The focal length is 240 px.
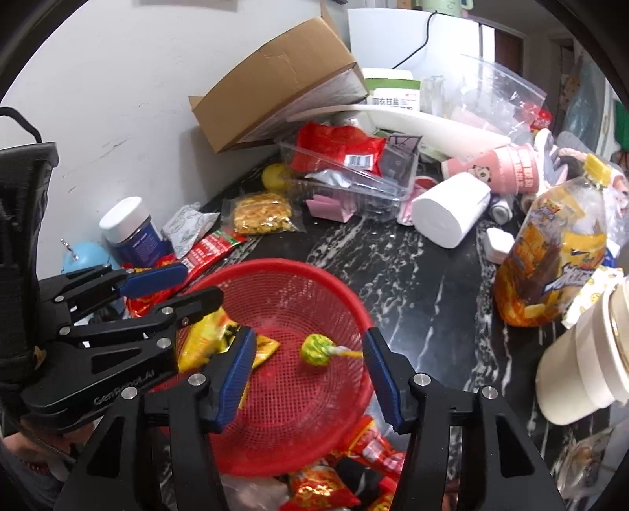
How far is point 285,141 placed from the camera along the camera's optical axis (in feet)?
1.040

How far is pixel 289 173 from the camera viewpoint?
1.149 feet

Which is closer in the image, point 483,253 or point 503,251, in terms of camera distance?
point 503,251

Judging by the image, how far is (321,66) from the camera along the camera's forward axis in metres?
0.209

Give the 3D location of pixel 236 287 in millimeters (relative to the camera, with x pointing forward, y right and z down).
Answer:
(219, -68, 17)

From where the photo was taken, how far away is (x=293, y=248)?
30.9 cm

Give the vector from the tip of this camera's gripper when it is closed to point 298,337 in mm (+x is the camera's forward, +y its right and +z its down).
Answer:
(94, -11, 29)

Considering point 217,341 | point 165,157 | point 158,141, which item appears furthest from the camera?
point 165,157

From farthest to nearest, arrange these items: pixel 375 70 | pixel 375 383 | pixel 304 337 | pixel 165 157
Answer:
pixel 375 70 > pixel 165 157 > pixel 304 337 > pixel 375 383

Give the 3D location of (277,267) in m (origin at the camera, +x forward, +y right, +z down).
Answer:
(0.215, -0.029, -0.001)

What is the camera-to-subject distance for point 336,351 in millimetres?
169

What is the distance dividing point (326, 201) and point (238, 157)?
0.921ft

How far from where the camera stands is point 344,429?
0.391 ft

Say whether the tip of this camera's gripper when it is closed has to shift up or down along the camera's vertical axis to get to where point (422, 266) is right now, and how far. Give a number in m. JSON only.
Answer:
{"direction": "up", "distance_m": 0.039}

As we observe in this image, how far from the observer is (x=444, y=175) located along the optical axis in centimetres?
34.0

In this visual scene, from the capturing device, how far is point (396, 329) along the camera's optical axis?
0.721 ft

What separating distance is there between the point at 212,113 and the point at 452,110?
44.1 cm

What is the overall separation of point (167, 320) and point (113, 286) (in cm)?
7.0

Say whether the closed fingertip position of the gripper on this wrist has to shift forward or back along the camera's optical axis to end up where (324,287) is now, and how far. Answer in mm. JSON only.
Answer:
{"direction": "forward", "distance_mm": 73}

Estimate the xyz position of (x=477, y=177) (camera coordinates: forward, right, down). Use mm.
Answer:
(298, 269, -146)

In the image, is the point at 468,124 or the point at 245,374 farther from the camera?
the point at 468,124

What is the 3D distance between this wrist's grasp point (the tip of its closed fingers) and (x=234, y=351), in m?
0.048

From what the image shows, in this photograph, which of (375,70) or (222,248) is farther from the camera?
(375,70)

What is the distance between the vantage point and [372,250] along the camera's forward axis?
0.962 ft

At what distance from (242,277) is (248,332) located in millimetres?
115

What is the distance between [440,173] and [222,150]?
0.398 meters

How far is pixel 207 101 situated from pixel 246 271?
25.7cm
